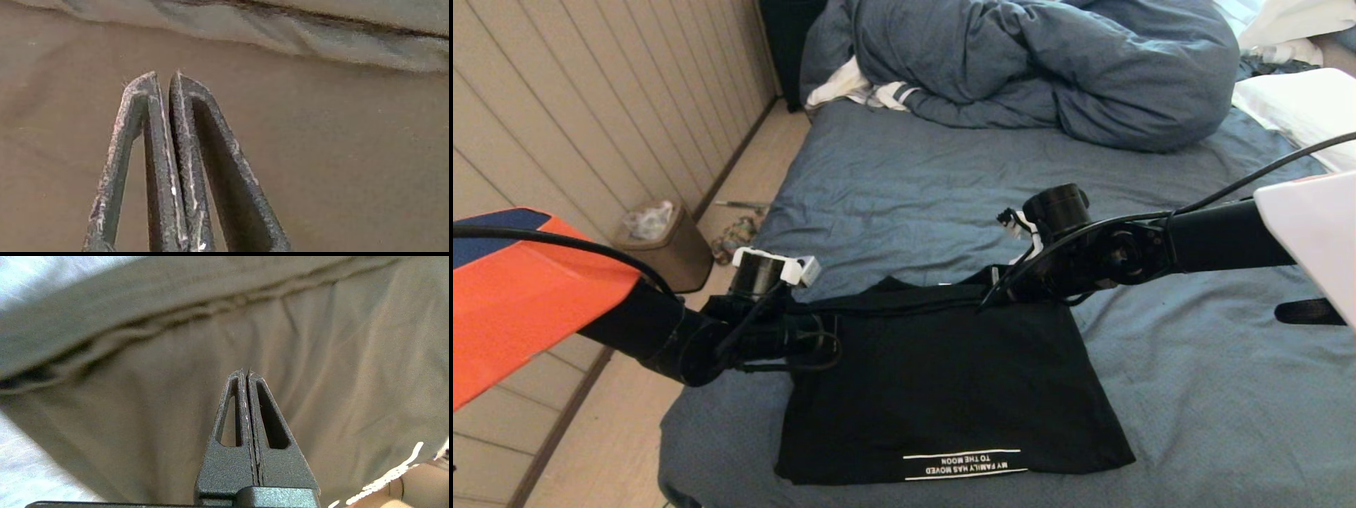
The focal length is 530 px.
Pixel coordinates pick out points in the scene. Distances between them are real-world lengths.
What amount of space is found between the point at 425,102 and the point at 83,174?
0.13m

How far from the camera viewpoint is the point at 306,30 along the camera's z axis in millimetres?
184

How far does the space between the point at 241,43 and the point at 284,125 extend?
0.108 feet

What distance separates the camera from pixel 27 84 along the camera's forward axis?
20.3 cm

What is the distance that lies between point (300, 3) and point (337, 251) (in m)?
0.09

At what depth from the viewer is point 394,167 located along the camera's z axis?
0.19 m

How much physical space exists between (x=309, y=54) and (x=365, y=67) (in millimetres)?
19

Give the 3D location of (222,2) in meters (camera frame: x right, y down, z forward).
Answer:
(-0.001, -0.043, 0.188)

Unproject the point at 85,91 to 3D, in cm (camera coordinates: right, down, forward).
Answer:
(-5.6, -1.4, 20.5)

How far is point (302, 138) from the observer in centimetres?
19.6

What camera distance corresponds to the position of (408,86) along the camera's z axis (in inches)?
7.51

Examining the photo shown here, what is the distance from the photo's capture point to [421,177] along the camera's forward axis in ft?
0.64

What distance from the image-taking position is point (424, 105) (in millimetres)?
191

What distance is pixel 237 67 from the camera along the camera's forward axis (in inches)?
7.77

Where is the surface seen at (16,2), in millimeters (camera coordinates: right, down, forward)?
(-84, -50, 202)

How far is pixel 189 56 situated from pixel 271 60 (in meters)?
0.03

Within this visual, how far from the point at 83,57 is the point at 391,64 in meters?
0.11

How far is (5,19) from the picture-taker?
0.20 metres
